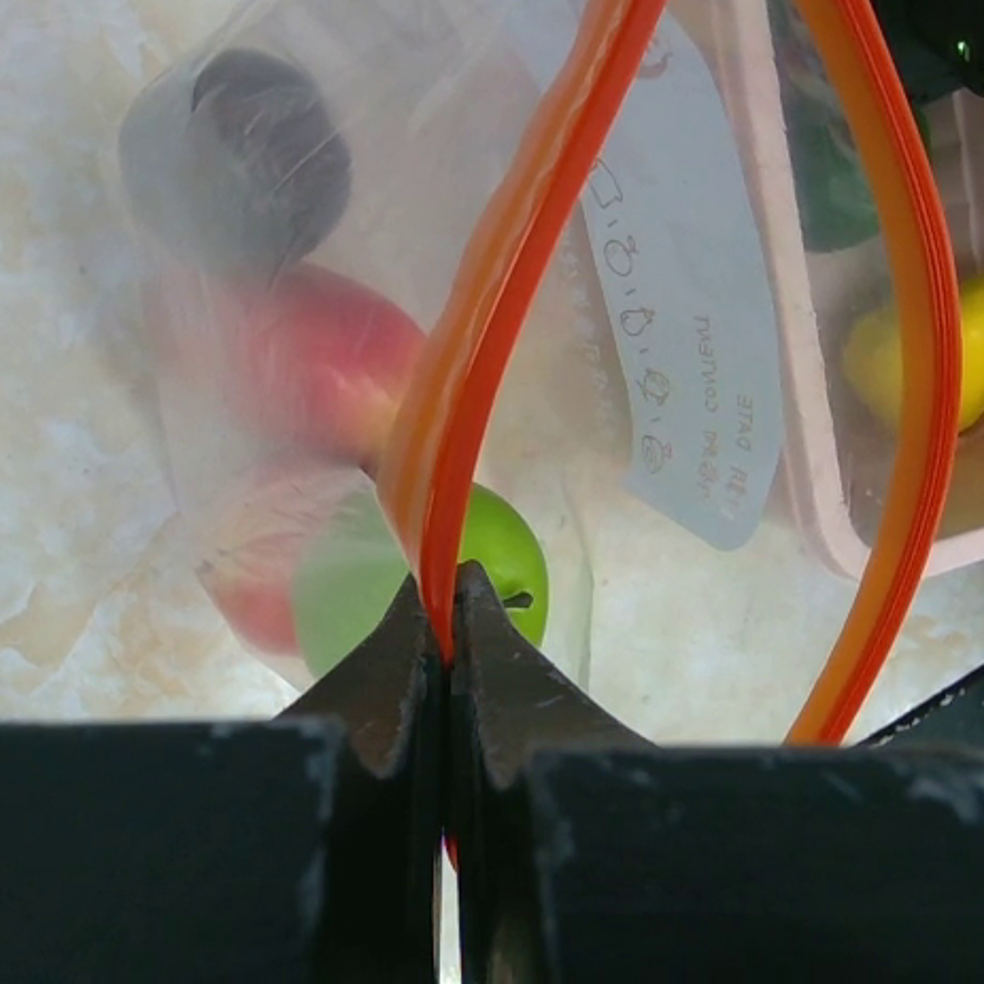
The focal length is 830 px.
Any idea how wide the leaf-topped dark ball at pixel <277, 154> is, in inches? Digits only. 2.2
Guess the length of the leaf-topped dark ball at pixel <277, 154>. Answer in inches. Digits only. 3.5
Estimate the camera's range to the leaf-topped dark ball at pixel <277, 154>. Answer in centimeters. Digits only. 34.4
